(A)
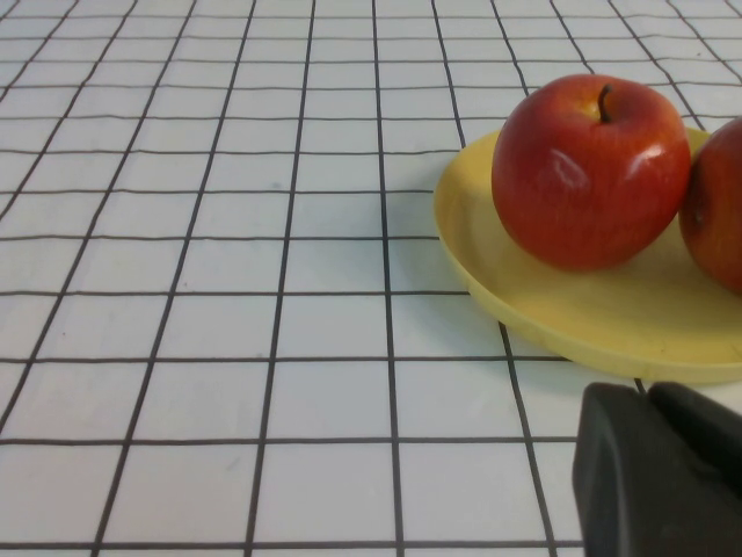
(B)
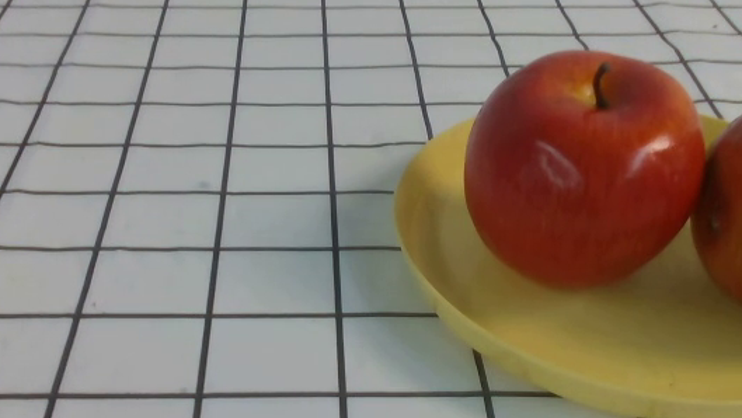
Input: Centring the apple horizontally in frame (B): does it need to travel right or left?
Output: left
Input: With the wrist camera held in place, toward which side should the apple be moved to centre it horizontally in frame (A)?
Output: left
